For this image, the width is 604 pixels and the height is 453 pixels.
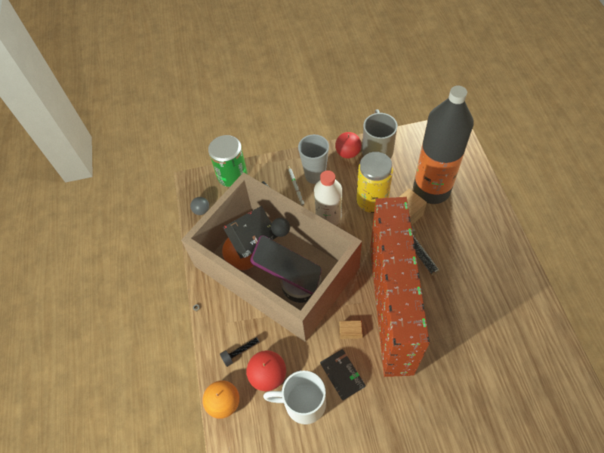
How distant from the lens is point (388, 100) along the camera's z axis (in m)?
2.63

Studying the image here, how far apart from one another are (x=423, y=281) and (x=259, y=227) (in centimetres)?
36.3

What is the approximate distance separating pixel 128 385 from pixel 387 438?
4.297ft

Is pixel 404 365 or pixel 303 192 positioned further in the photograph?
pixel 303 192

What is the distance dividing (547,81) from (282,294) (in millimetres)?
2144

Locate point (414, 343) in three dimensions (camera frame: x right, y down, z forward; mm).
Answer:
(181, 189, 855)

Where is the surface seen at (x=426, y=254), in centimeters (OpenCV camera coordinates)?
(26.2, 6.0, 112.5)

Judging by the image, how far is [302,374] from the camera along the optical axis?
964mm

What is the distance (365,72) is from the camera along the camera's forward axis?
107.71 inches

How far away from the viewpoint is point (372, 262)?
112.9 cm

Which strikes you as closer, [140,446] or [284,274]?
[284,274]

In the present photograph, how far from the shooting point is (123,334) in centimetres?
208.7

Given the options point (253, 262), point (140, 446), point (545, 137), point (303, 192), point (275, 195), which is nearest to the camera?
point (253, 262)

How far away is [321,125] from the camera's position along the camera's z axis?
2.57 m

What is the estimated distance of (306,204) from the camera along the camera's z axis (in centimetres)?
123.6

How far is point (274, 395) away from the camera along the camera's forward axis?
3.111ft

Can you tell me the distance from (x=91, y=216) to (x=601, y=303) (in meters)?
2.14
